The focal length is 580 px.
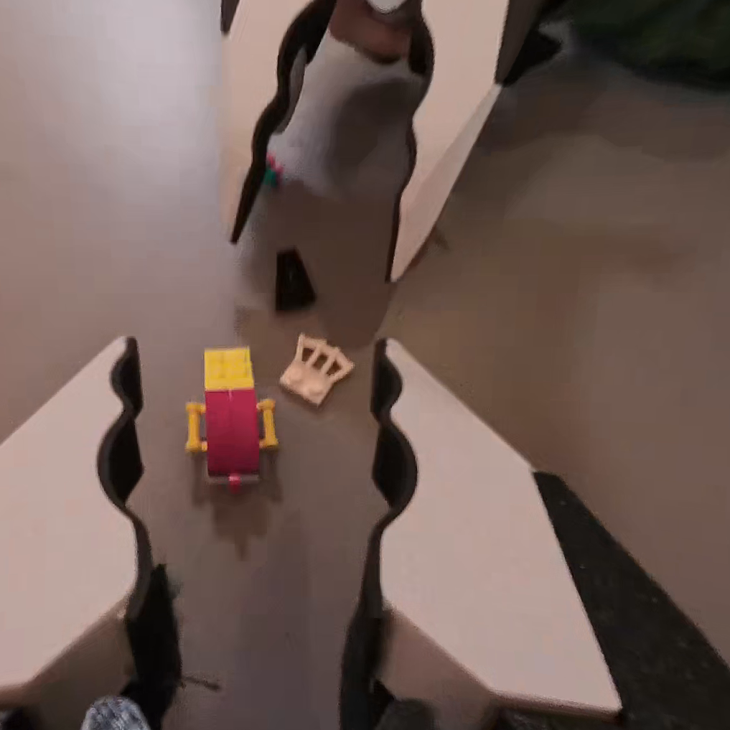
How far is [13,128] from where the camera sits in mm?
234

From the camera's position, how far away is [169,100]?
0.857 ft

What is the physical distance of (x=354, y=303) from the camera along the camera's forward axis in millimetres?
225

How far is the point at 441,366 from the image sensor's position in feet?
0.719

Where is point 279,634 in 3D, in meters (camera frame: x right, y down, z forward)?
(-0.025, 0.078, 0.160)

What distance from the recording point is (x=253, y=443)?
17.0cm

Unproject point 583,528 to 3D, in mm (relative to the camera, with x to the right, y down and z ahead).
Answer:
(30, 24, 88)

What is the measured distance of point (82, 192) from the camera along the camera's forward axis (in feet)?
0.739

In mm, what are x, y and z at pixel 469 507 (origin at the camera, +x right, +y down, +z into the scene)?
(14, 21, 88)

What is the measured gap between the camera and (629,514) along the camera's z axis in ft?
0.673

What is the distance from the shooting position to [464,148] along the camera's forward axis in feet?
0.640

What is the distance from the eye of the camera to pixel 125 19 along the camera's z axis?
28.4 centimetres
